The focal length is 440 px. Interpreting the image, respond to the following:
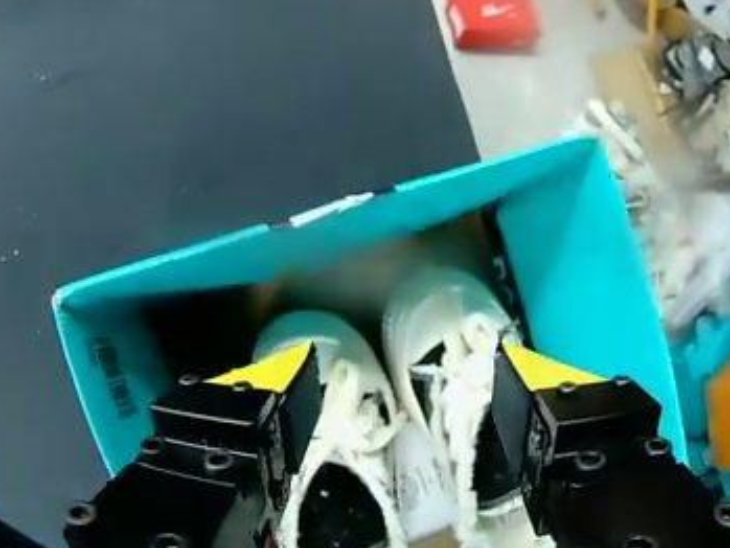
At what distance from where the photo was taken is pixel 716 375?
0.988 m

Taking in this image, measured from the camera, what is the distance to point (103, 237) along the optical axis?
12.22 inches

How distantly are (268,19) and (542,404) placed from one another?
0.385m

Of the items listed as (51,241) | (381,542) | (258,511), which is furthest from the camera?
(51,241)

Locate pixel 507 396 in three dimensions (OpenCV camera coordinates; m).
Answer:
(0.035, 0.032, 0.105)

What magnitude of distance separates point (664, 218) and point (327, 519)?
4.392ft

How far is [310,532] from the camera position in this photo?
0.233m

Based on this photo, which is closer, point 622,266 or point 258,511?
point 258,511

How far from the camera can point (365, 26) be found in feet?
1.173

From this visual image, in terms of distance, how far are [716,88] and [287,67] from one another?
50.91 inches

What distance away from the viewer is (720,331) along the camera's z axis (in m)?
1.019

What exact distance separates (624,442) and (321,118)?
329mm

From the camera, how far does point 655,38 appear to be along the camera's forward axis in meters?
1.277

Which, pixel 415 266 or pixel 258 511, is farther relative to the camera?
pixel 415 266

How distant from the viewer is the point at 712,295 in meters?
1.064

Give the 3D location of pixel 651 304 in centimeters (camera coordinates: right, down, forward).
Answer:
(15.2, 2.3, 20.3)

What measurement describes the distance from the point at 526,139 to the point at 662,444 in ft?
4.311

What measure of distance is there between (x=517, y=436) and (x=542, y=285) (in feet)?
0.711

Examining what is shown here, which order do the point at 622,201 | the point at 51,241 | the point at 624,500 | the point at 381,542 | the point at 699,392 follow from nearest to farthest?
the point at 624,500, the point at 622,201, the point at 381,542, the point at 51,241, the point at 699,392

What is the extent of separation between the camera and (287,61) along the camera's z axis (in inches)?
13.58

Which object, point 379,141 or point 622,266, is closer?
point 622,266

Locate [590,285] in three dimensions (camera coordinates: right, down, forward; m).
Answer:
(0.134, 0.011, 0.242)

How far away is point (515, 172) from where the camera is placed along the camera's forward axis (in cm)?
23.0
